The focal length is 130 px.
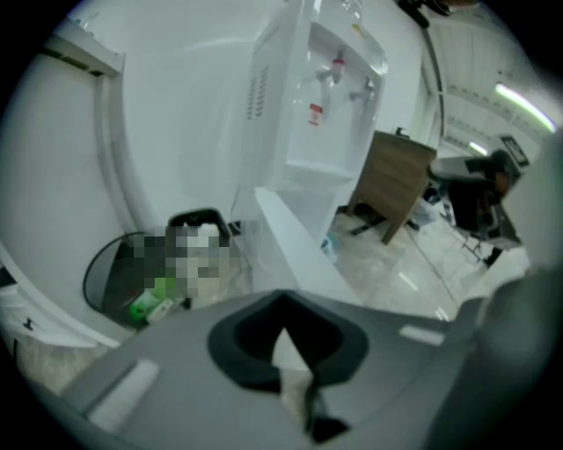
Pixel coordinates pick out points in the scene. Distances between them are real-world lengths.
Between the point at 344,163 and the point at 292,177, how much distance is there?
20.0cm

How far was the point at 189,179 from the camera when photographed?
1.476ft

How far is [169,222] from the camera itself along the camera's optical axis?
0.397m

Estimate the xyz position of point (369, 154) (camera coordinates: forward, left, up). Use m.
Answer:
(0.852, -0.672, 0.553)

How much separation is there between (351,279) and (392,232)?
566mm

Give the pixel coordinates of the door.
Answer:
[290,255]

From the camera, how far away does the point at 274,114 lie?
189 millimetres

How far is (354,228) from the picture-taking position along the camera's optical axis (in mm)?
1011

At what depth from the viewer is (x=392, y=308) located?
49.2 centimetres

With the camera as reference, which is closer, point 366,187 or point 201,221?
point 201,221

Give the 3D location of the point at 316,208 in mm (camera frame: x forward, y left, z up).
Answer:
(426, -108, 54)

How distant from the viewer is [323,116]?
0.238 meters

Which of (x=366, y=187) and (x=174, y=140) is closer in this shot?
(x=174, y=140)

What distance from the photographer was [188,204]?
50.1 cm

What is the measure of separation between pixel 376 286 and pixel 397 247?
0.552m

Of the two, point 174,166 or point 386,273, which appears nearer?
point 174,166

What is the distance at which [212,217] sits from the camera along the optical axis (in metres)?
0.500

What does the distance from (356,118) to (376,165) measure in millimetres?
776
